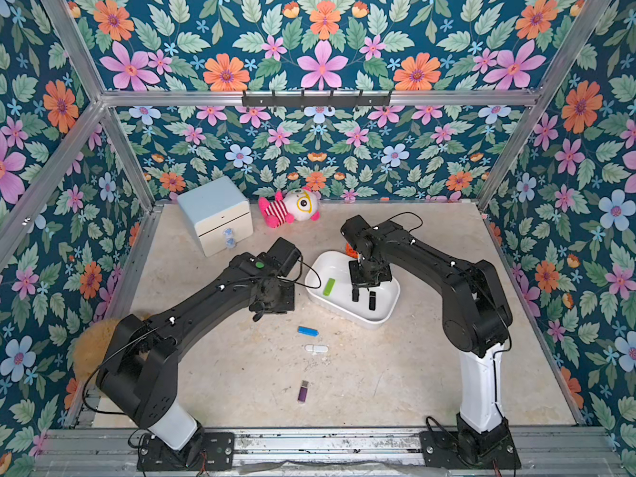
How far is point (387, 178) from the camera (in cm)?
120.2
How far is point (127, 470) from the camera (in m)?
0.735
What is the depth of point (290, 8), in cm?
79.2
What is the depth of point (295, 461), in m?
0.740
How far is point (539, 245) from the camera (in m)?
1.003
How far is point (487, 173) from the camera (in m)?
1.178
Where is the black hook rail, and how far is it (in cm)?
(302, 101), 94.1 cm
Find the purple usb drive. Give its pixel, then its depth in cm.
(302, 395), 82.8 cm
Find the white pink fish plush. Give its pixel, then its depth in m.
(292, 206), 1.119 m
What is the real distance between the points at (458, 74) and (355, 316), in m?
0.691
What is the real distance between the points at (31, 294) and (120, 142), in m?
0.508
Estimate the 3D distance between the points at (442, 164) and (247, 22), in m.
0.737
